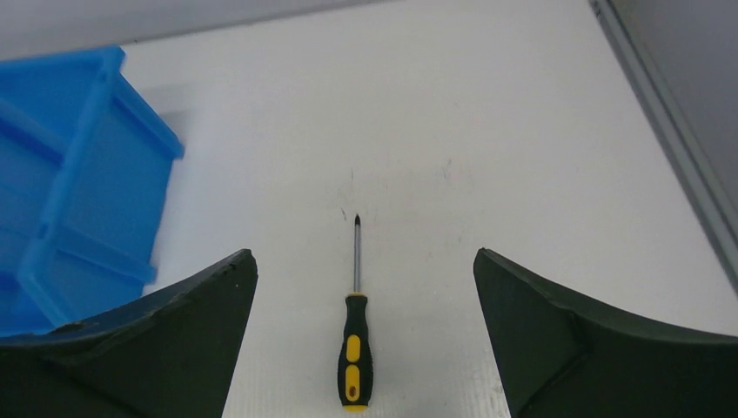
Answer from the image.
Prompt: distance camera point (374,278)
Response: Estimated at 316 millimetres.

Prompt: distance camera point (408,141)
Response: Estimated at 372 millimetres.

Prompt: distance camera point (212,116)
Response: Estimated at 418 millimetres.

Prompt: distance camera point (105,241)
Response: Estimated at 294 millimetres.

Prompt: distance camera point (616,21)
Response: Estimated at 447 millimetres.

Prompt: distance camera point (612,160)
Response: Estimated at 339 millimetres.

